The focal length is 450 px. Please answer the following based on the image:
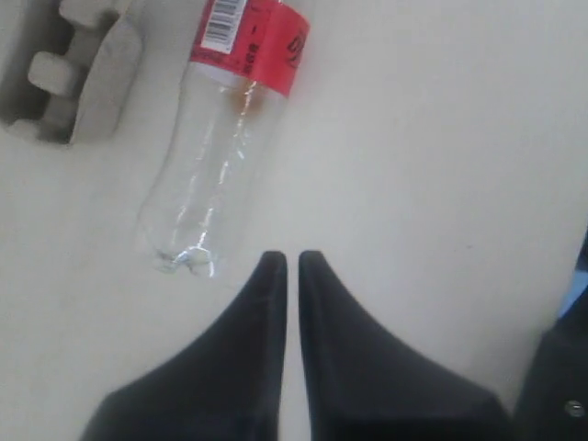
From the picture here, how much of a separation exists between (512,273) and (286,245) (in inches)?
5.71

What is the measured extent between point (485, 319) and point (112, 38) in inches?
11.49

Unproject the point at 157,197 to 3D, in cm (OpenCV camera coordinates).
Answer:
(-9.4, -0.1, 31.5)

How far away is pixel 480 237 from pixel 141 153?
237 millimetres

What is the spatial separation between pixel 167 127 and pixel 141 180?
4.3 centimetres

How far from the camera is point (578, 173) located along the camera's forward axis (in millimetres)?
282

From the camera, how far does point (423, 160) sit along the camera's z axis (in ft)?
0.973

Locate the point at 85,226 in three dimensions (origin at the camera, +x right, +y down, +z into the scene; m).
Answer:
(-0.149, 0.019, 0.330)

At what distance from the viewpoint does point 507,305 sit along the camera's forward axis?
0.288m

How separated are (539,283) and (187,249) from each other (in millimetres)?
229

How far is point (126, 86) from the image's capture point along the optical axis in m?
0.320

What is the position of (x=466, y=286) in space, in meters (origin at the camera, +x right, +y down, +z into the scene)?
(0.111, 0.055, 0.292)

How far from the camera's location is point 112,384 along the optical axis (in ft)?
1.070

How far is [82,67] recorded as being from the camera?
28.8cm

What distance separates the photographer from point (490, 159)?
29.0cm

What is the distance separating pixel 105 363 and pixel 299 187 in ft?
0.615

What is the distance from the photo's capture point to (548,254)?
284mm

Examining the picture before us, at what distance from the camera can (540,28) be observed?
288mm
